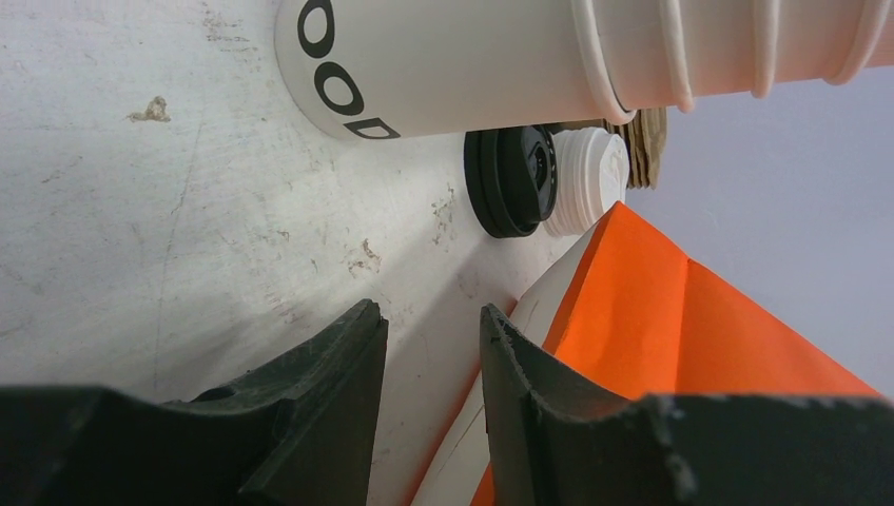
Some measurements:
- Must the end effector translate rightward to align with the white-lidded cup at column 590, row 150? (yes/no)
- Yes
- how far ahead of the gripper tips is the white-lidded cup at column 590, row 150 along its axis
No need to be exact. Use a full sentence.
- Along the tool axis, the white-lidded cup at column 590, row 150 sits beyond the tool tip by 0.21 meters.
